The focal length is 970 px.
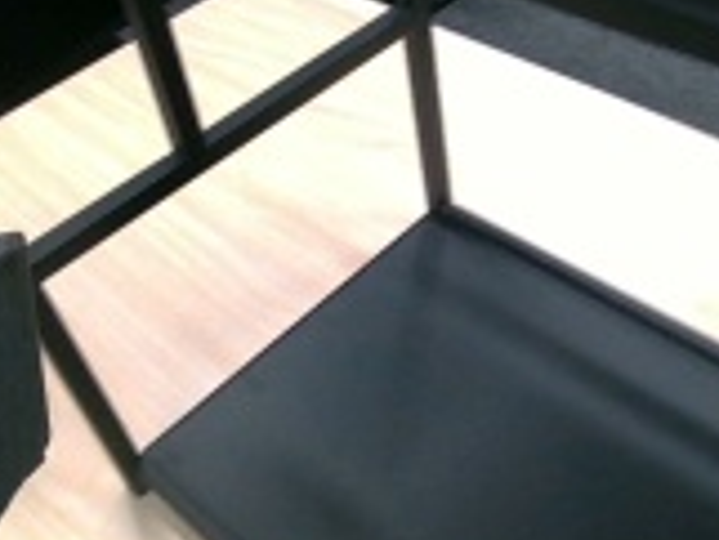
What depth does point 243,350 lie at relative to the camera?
43.8 cm

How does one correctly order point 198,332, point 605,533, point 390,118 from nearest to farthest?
point 605,533 < point 198,332 < point 390,118

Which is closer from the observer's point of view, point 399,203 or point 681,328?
point 681,328

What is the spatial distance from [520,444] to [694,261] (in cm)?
13.5

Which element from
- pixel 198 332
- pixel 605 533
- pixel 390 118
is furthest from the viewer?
pixel 390 118

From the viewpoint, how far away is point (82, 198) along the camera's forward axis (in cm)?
53.9

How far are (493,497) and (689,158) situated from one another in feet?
0.75

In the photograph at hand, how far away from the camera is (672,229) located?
18.11 inches

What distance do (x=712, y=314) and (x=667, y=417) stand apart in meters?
0.07

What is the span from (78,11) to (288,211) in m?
1.09

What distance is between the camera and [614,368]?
15.59 inches

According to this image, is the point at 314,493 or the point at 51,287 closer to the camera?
the point at 314,493

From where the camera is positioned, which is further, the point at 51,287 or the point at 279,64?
the point at 279,64

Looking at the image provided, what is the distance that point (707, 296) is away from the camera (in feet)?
1.40

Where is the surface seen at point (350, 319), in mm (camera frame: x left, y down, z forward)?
(3, 21, 435)

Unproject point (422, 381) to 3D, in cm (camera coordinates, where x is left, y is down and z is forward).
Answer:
(-2.6, 4.6, 40.5)

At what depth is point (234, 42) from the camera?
634 mm

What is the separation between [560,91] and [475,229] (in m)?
0.14

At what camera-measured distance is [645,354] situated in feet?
1.31

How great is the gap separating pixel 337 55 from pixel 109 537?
0.672 ft

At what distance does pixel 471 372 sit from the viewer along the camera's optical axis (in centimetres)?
40.5

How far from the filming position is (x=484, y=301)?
432 mm

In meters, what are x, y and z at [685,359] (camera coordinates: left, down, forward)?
(-0.134, 0.036, 0.395)
